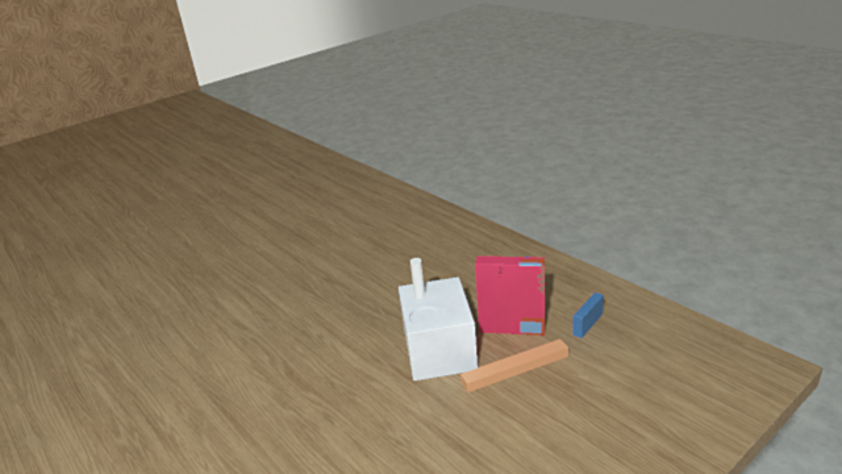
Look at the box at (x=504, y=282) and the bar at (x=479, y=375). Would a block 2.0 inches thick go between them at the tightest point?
nope
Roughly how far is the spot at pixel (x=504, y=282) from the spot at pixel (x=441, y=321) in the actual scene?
3.7 inches
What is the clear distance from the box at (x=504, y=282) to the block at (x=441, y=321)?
0.6 inches
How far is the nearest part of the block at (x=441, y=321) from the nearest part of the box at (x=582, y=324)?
4.9 inches
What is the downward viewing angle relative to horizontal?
30 degrees
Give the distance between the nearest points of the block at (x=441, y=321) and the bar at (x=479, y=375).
0.4 inches
